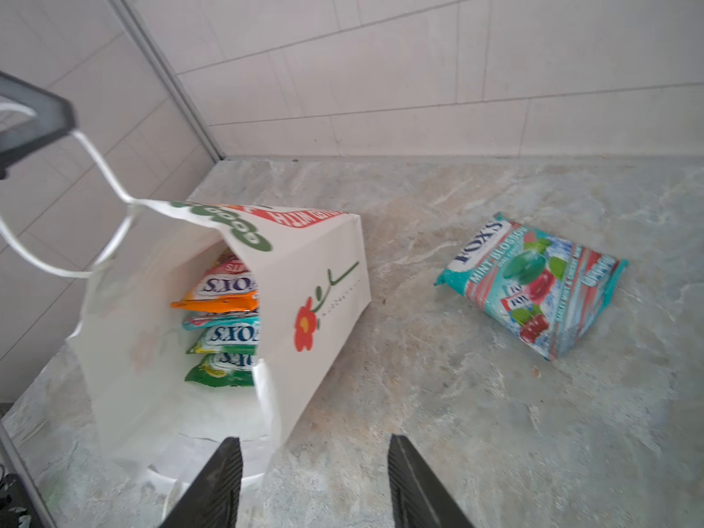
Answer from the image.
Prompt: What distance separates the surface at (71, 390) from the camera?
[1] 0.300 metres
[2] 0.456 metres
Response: [2]

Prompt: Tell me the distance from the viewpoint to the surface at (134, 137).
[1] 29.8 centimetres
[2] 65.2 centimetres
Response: [2]

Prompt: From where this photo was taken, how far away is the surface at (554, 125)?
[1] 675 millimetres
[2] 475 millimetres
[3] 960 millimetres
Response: [2]

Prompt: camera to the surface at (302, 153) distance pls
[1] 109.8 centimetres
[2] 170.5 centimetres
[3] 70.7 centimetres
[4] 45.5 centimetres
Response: [3]

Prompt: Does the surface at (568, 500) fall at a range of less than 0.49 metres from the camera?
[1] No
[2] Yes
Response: [2]

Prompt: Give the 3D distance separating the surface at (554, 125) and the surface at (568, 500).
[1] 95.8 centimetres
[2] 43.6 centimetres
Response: [2]

